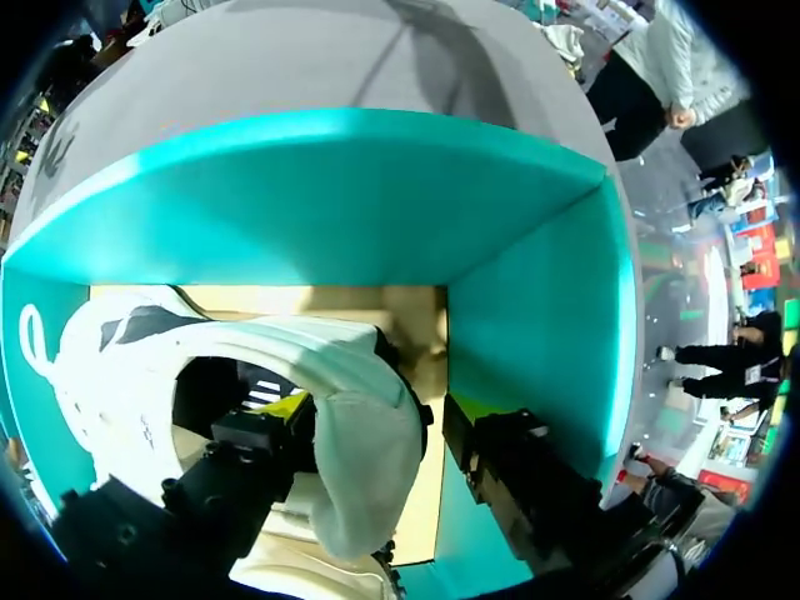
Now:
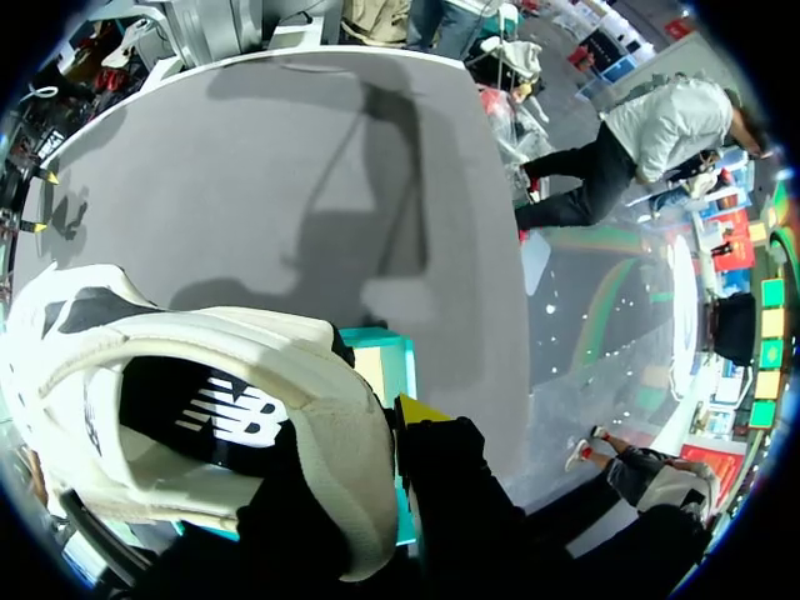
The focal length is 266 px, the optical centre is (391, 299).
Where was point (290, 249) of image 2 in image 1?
hidden
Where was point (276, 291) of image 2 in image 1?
hidden
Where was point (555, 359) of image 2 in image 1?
hidden
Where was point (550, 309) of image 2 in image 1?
hidden
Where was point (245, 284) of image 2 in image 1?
hidden
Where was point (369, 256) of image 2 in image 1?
hidden
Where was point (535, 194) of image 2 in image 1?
hidden
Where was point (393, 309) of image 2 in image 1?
hidden
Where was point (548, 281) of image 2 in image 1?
hidden
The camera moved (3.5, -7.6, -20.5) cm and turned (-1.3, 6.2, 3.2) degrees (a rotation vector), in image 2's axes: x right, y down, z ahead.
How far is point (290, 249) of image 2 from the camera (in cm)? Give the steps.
Match in image 1: hidden, so can't triangulate
Depth by eye ≈ 36.9 cm
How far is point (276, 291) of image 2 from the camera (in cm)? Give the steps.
Match in image 1: hidden, so can't triangulate
Depth by eye ≈ 36.2 cm
